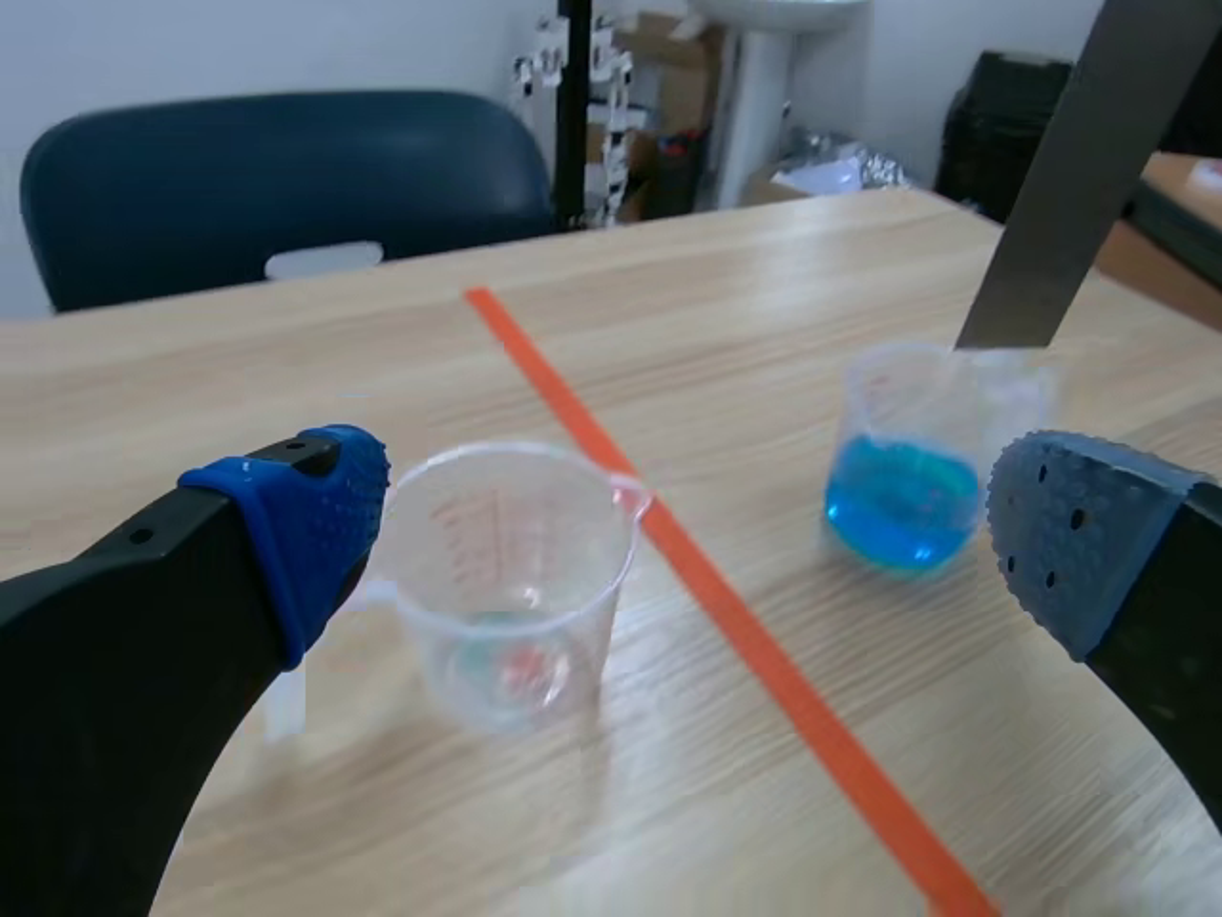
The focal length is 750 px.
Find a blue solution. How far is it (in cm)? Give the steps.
Location: (902, 497)
Opposite edges: (830, 483), (974, 528)
Apparent span = √((974 − 830)² + (528 − 483)²) = 151 px
True span ≈ 7.3 cm
Depth = focal length × true span ÷ apparent span = 750 × 7.3 ÷ 151 = 36.3 cm
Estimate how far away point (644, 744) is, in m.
0.297
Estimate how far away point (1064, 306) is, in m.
0.319
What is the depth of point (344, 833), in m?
0.261
